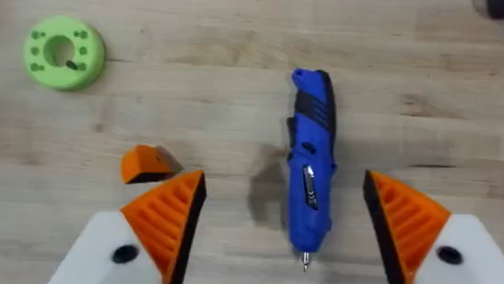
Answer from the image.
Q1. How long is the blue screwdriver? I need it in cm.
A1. It's about 20.1 cm long.

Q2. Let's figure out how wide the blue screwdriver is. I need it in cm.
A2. It's about 5.0 cm across.

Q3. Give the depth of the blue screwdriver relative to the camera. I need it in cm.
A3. It's about 37.2 cm away.

